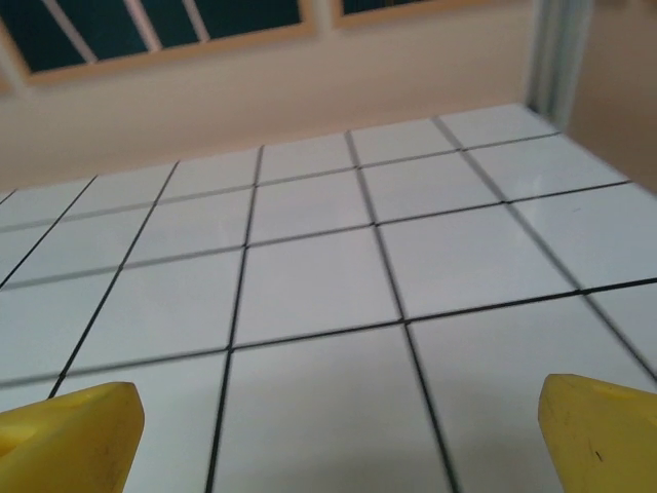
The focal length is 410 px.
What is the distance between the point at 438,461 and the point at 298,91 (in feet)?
1.383

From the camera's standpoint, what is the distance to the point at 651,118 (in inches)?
13.83

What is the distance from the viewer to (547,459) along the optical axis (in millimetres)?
159

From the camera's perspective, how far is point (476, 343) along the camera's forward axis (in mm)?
208

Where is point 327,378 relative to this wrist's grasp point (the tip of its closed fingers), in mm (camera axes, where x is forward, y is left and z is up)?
(112, 2, -30)

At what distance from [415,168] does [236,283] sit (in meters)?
0.195

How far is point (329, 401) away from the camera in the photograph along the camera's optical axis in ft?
0.638

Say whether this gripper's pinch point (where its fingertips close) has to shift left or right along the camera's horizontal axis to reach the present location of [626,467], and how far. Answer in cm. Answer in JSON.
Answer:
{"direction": "right", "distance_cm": 4.7}

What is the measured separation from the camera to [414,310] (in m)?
0.232

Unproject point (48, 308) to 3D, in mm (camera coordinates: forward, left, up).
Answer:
(286, 199, -41)

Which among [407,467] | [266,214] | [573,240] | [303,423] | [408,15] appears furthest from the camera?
[408,15]

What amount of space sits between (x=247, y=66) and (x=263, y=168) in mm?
133

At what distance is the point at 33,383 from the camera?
0.759ft

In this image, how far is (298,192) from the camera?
0.367 meters

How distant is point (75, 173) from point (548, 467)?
57.1 cm

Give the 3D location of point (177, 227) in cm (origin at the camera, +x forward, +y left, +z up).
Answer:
(34.9, 13.0, 2.0)

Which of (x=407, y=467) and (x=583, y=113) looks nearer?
(x=407, y=467)

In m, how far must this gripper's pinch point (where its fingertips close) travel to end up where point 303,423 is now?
0.105

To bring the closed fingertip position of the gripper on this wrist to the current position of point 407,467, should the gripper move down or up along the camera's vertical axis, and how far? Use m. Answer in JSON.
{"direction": "down", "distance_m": 0.054}

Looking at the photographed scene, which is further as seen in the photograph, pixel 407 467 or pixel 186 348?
pixel 186 348

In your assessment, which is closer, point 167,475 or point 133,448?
point 133,448

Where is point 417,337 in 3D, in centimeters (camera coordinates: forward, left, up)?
(21.6, -4.8, -4.6)

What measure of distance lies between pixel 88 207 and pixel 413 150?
33.2 cm

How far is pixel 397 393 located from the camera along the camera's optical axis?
192 millimetres

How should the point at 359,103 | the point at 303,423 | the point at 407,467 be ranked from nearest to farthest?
the point at 407,467 < the point at 303,423 < the point at 359,103

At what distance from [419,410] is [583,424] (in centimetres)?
11.4

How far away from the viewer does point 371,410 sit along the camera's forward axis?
7.38 inches
